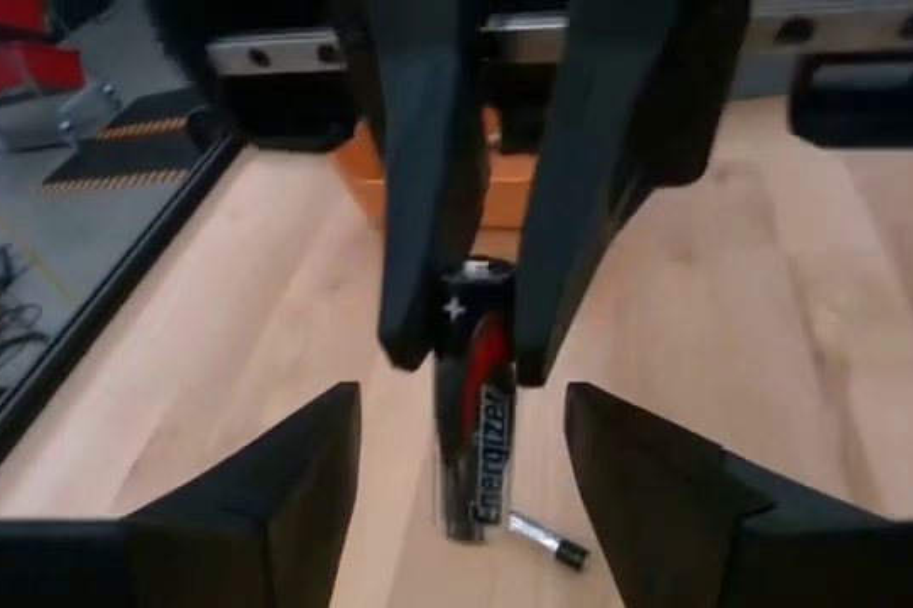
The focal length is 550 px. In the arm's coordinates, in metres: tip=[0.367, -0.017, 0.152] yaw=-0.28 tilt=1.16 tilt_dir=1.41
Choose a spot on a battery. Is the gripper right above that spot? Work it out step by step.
Battery: at (474, 414)
Going straight down, the gripper lands at: (476, 405)
Gap right in the image ~ 0.002 m
Gap up in the image ~ -0.010 m
Image right, in the arm's axes = (cos(yaw), sin(yaw)) = (cos(-0.28), sin(-0.28)) = (0.961, -0.276)
Image up, in the arm's axes = (-sin(yaw), cos(yaw)) = (0.276, 0.961)
Move = gap right * image right + gap up * image up = 0.002 * (0.961, -0.276) + (-0.010) * (0.276, 0.961) = (-0.001, -0.010) m
New position = tip + move = (0.367, -0.017) + (-0.001, -0.010) = (0.366, -0.027) m
Length of the move = sqrt((-0.001)**2 + (-0.010)**2) = 0.010 m
Lined up (within 0.02 m)? 0.010 < 0.02, so yes
